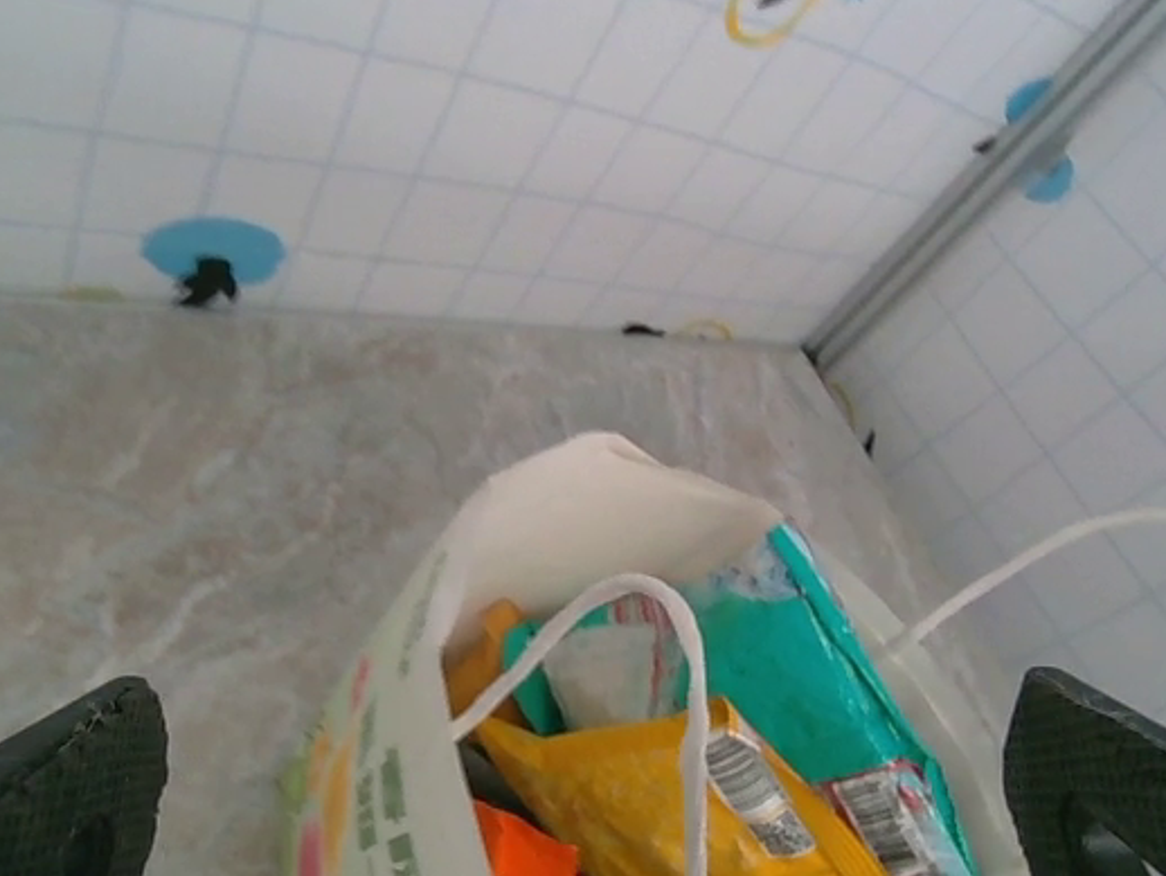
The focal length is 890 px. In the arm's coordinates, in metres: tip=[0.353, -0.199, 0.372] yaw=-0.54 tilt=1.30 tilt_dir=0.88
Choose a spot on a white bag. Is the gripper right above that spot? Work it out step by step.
White bag: pixel (388, 861)
Going straight down, the gripper lands: below the image
Error right in the image: about 0.028 m
Error up in the image: about 0.035 m
Image right, in the arm's axes = (cos(yaw), sin(yaw)) = (cos(-0.54), sin(-0.54)) = (0.858, -0.514)
Image up, in the arm's axes = (-sin(yaw), cos(yaw)) = (0.514, 0.858)
Move = error right * image right + error up * image up = 0.028 * (0.858, -0.514) + 0.035 * (0.514, 0.858) = (0.042, 0.016) m
Goal = tip + move = (0.353, -0.199) + (0.042, 0.016) = (0.395, -0.183) m
Length of the move = sqrt(0.042^2 + 0.016^2) = 0.045 m
Lined up (within 0.02 m)? 0.045 >= 0.02, so no
